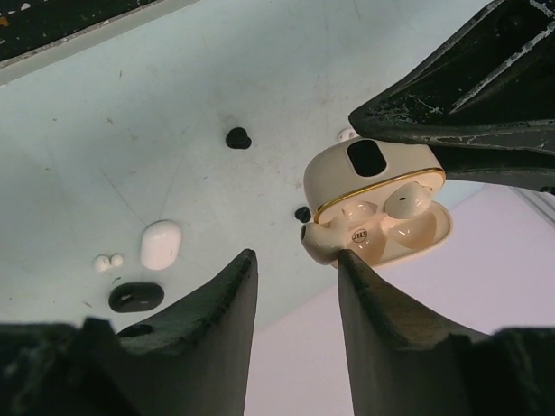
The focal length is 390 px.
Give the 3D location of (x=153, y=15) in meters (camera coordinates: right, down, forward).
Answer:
(-0.080, -0.125, 0.255)

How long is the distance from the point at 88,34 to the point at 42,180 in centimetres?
12.0

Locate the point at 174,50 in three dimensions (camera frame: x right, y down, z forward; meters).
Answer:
(-0.073, -0.112, 0.278)

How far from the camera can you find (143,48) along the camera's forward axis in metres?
0.266

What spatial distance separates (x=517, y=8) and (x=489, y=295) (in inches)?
31.55

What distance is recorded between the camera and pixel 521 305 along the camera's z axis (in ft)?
2.575

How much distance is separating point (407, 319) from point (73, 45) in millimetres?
260

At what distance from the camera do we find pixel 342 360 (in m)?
0.792

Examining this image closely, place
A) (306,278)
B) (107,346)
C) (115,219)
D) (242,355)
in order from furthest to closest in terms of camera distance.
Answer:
(306,278) > (115,219) > (242,355) > (107,346)

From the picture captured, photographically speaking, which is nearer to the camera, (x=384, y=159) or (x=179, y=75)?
(x=384, y=159)

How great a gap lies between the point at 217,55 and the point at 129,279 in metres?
0.283

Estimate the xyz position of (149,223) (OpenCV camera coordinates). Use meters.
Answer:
(-0.129, 0.016, 0.401)

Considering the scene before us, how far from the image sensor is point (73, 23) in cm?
24.1

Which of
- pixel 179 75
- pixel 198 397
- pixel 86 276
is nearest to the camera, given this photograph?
pixel 198 397

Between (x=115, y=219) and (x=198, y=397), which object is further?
(x=115, y=219)

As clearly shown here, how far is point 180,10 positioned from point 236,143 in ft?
0.435

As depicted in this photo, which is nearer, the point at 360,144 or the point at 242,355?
the point at 242,355

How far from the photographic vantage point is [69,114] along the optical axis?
0.274 metres

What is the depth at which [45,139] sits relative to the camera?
0.280 meters

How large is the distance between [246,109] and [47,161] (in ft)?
0.538

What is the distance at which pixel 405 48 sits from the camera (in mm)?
401

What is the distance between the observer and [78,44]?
0.811 ft

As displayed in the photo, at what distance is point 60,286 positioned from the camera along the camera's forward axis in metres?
0.404
